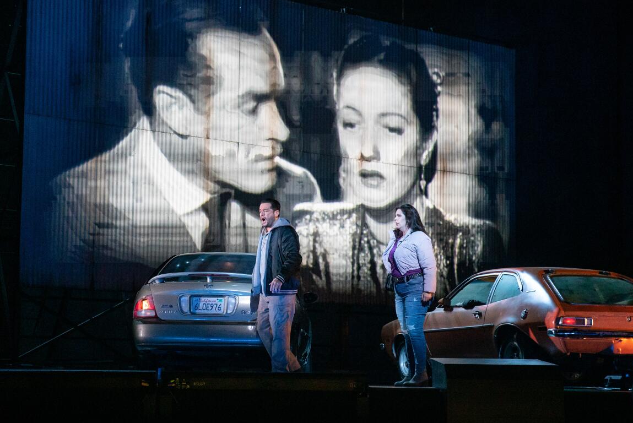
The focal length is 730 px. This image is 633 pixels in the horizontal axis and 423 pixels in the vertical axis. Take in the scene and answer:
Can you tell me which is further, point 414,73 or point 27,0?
point 414,73

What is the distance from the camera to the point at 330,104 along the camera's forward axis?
14383 millimetres

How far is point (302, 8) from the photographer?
1439 centimetres

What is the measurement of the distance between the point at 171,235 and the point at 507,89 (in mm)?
8034

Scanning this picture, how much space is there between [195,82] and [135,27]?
4.63ft

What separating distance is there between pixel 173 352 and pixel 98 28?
298 inches

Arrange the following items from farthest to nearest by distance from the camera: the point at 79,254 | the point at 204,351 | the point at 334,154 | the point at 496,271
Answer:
the point at 334,154 > the point at 79,254 > the point at 496,271 > the point at 204,351

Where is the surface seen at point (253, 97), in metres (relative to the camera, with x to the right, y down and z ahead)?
(-1.18, -2.13, 13.73)

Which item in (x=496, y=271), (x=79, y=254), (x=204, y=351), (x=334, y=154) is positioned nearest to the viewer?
(x=204, y=351)

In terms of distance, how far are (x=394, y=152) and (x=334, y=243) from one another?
2.32 meters

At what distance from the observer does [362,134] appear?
48.0ft

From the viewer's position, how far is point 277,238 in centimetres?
701

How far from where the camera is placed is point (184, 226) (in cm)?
1291

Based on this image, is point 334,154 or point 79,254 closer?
point 79,254

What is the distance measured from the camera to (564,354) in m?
7.08

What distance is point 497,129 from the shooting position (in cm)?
1575

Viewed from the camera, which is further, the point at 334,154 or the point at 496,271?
the point at 334,154

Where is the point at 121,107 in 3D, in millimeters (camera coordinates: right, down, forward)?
(-3385, -1812, 12729)

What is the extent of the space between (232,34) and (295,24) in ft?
4.47

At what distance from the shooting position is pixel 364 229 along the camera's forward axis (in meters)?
14.3

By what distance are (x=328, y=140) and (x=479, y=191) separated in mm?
3568

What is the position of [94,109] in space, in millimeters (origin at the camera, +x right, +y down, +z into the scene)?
(-3782, -1732, 12498)

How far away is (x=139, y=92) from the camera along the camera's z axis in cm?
1289
